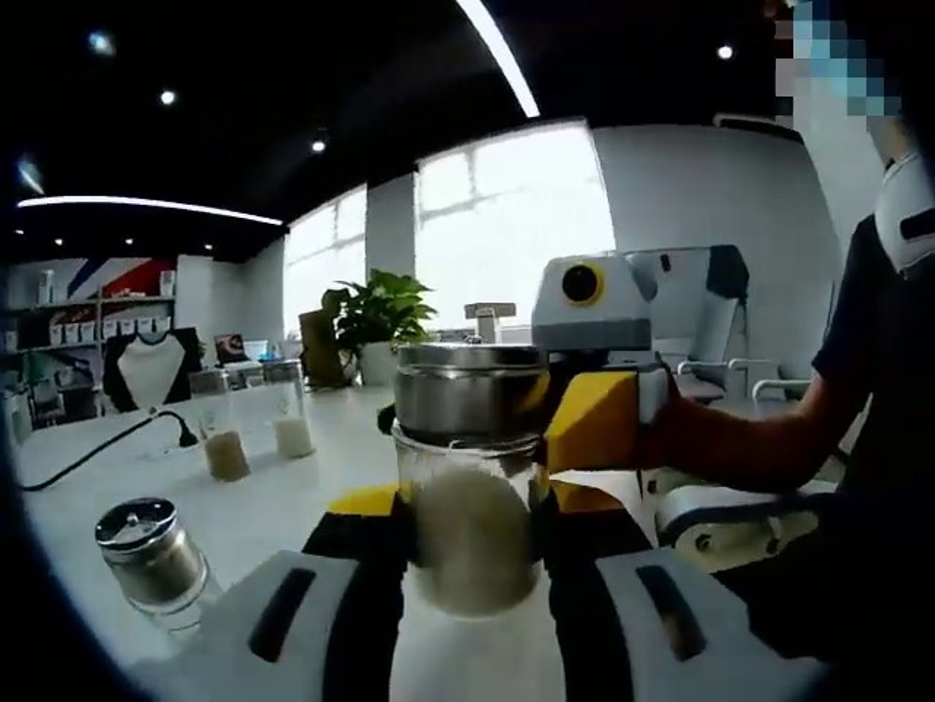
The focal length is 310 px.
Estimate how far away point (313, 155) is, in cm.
245.3
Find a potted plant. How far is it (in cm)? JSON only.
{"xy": [377, 315], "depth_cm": 90.8}
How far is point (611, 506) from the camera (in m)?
0.082
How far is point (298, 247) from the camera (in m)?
3.475
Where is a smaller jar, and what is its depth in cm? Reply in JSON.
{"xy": [281, 373], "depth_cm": 31.1}
